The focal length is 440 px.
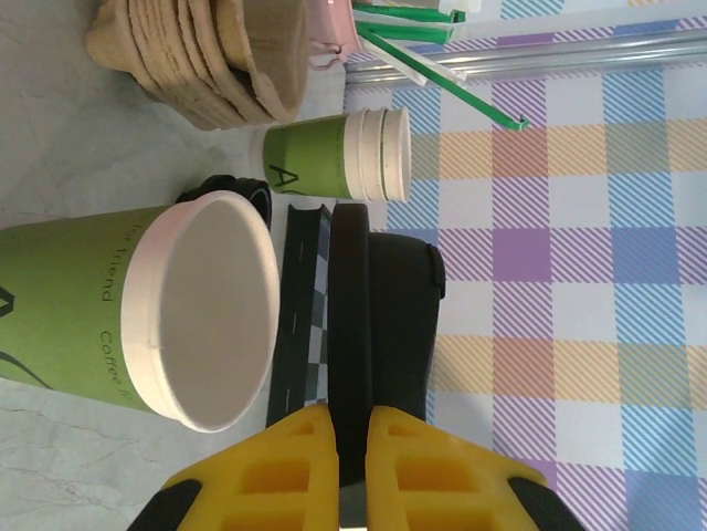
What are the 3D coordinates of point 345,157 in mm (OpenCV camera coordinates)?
(-2, -96, 380)

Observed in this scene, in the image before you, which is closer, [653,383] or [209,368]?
[209,368]

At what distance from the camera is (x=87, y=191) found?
9.04 inches

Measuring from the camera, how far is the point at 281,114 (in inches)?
9.67

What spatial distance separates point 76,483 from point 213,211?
17.8 cm

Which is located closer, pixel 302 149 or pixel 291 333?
pixel 302 149

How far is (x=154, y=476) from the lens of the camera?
0.284 metres

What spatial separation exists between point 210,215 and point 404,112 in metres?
0.286

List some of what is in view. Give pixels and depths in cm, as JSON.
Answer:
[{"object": "green coffee cup", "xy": [77, 304], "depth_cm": 13.2}, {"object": "black lid", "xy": [387, 311], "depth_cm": 9.9}]

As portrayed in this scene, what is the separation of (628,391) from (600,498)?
15.5 centimetres

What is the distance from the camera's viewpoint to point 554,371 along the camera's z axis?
64.9 cm

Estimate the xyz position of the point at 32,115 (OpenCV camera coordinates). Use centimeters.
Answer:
(-14.5, -7.0, 19.8)

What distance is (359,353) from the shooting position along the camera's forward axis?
3.46 inches

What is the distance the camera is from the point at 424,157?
766 mm

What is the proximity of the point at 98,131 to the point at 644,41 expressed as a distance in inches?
31.71

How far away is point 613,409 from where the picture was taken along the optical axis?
62.1 centimetres

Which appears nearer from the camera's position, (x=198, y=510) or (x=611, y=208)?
(x=198, y=510)

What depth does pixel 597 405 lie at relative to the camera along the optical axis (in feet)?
2.057
